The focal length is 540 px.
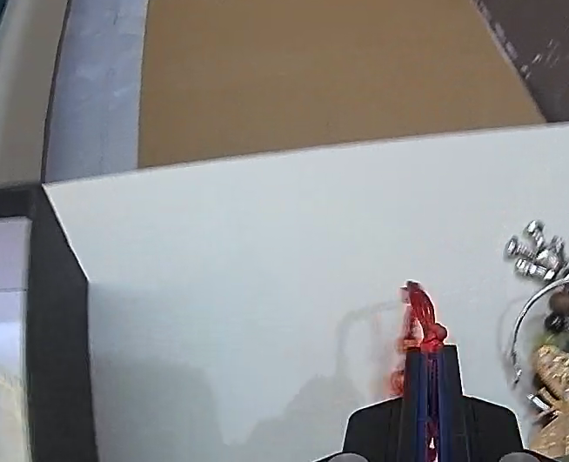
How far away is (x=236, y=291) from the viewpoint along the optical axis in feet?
0.627

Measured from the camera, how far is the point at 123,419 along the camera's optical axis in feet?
0.541

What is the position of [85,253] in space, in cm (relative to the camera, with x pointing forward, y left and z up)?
(19.5, 7.7, -0.8)

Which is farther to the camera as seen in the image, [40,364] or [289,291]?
[289,291]

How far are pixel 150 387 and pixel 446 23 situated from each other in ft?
3.388

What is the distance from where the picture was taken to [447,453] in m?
0.082

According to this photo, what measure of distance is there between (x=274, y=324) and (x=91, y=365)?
67mm

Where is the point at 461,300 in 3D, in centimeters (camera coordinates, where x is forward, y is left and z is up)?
(19.4, -6.6, -2.7)

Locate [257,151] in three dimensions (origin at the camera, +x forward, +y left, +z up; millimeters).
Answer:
(805, 43, 118)

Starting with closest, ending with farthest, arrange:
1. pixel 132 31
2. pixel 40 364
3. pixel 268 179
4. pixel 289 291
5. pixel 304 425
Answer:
pixel 40 364 < pixel 304 425 < pixel 289 291 < pixel 268 179 < pixel 132 31

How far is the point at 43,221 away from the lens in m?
0.137

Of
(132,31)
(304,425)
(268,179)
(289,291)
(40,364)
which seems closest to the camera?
(40,364)

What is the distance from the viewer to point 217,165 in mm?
219

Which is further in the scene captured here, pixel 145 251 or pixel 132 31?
pixel 132 31

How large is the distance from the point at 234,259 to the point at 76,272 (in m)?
0.059

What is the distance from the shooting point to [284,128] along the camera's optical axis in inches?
32.75

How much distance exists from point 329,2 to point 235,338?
96.9 centimetres

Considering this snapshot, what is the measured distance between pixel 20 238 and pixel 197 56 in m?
0.817

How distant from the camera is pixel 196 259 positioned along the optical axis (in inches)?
7.74

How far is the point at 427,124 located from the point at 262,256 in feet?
2.373

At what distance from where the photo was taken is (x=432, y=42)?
0.972 metres

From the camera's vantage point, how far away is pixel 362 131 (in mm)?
837
